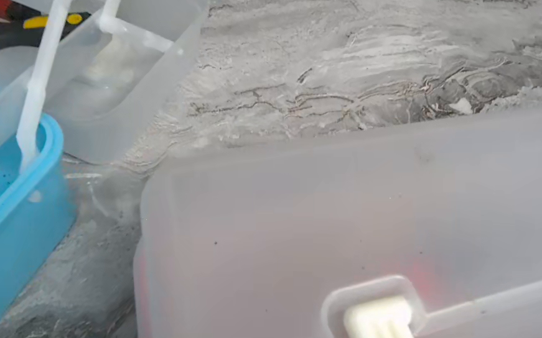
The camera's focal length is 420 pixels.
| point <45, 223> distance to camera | 0.243 metres |
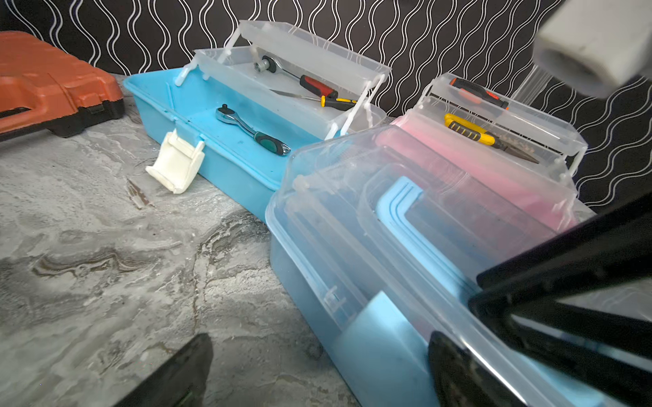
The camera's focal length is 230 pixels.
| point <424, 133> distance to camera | 0.357 metres |
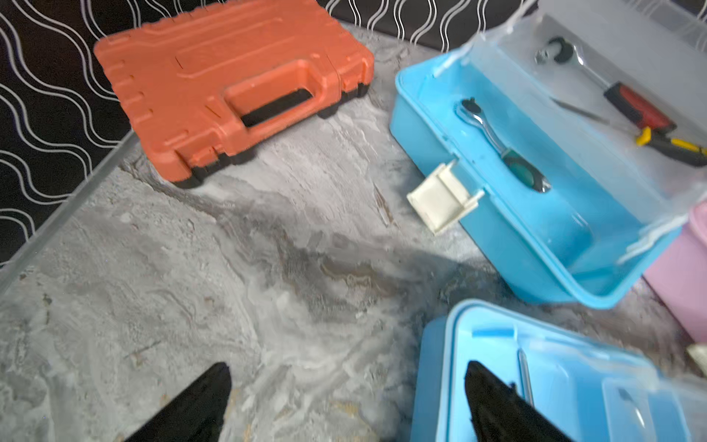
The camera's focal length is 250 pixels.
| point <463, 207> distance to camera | 0.234 metres |
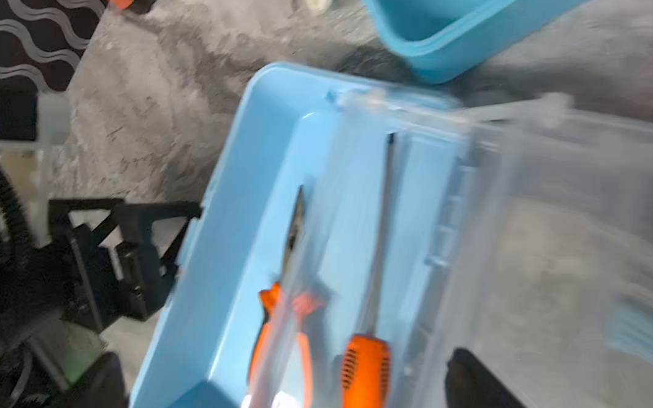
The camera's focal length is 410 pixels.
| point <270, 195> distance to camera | 0.349 metres |
